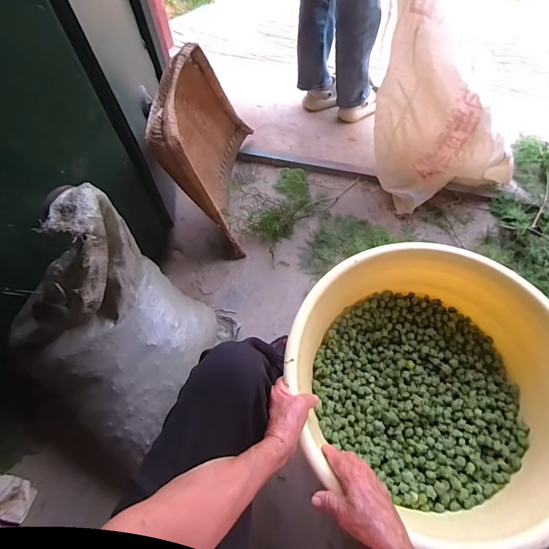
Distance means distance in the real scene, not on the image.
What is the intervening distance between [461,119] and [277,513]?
107.0 cm

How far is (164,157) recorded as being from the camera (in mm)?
804

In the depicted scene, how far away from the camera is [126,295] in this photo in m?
0.808

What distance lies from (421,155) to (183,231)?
0.786 metres

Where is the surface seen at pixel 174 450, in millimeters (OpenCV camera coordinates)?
(-116, 204, 431)

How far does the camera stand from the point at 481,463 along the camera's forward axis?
569 mm

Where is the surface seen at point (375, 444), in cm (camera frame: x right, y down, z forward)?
(17.9, 29.3, 61.7)

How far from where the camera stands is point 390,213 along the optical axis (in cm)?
110.7

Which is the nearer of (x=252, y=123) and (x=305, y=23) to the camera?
(x=305, y=23)

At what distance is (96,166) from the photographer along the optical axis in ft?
2.528

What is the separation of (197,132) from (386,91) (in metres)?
0.592

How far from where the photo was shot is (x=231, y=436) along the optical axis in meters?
0.458

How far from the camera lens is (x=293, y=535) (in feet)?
2.415

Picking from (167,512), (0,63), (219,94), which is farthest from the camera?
(219,94)

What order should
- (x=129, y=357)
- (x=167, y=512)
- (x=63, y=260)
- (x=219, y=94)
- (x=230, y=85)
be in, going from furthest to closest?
(x=230, y=85), (x=219, y=94), (x=129, y=357), (x=63, y=260), (x=167, y=512)

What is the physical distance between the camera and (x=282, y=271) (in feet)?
3.425

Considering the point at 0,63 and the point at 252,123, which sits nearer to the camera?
the point at 0,63

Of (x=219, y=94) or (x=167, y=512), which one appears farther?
(x=219, y=94)

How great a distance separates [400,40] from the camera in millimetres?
853

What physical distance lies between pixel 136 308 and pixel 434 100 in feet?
3.092

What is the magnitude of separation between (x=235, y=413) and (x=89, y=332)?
1.554 feet

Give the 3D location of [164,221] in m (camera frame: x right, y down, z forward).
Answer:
(-0.321, -0.162, 1.025)

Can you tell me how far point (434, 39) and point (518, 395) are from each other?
85.1cm
